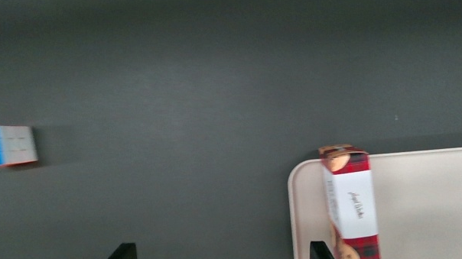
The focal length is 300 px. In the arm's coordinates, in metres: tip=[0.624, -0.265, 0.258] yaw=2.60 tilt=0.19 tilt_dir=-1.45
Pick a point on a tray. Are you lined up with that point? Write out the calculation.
Tray: pixel (430, 192)
Where the gripper would land: (254, 182)
Error right in the image ≈ 0.231 m
Error up in the image ≈ -0.014 m
Image right, in the arm's axes = (cos(yaw), sin(yaw)) = (cos(2.60), sin(2.60)) = (-0.857, 0.516)
Image up, in the arm's axes = (-sin(yaw), cos(yaw)) = (-0.516, -0.857)
Move = error right * image right + error up * image up = 0.231 * (-0.857, 0.516) + (-0.014) * (-0.516, -0.857) = (-0.191, 0.131) m
New position = tip + move = (0.624, -0.265) + (-0.191, 0.131) = (0.433, -0.134) m
Length of the move = sqrt((-0.191)^2 + 0.131^2) = 0.232 m
Lined up (within 0.02 m)? 0.232 >= 0.02, so no
